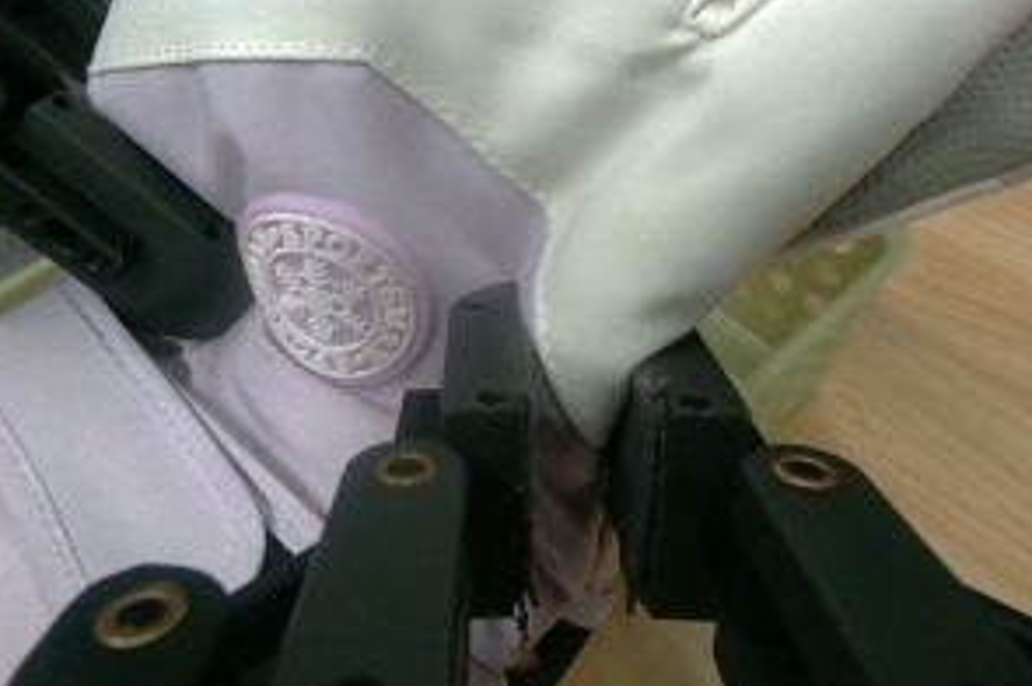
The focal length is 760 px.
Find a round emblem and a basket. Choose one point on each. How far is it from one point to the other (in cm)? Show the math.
Round emblem: at (334, 278), depth ≈ 9.4 cm
Basket: at (802, 295), depth ≈ 27.1 cm
Difference in the image plane ≈ 13.2 cm
Depth difference = 27.1 - 9.4 = 17.7 cm
Straight-line distance = sqrt(difference in the image plane^2 + depth difference^2) = sqrt(13.2^2 + 17.7^2) = 22.1 cm
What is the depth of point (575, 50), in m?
0.085
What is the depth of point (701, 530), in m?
0.080
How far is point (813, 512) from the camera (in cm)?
6.4
